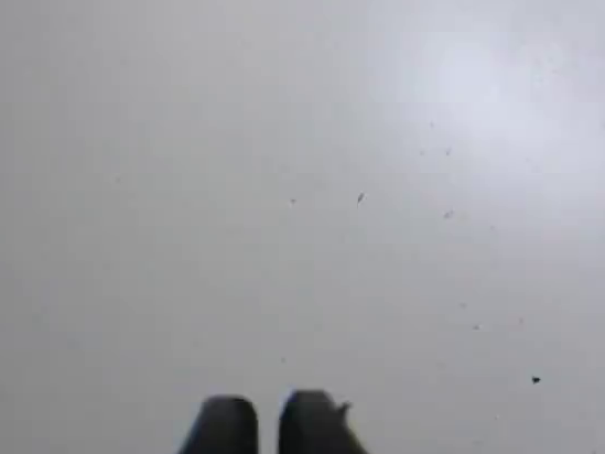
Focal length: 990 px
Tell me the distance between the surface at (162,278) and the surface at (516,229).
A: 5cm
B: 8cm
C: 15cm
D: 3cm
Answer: C
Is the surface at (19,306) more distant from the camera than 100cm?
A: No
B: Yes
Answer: A
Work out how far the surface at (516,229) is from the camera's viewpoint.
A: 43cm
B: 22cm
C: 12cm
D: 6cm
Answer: A
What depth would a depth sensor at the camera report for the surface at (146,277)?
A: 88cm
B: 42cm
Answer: B
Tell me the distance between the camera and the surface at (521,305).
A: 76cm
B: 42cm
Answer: B
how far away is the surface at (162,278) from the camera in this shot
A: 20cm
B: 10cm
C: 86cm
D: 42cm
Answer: D
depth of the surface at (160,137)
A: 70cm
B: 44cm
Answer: B
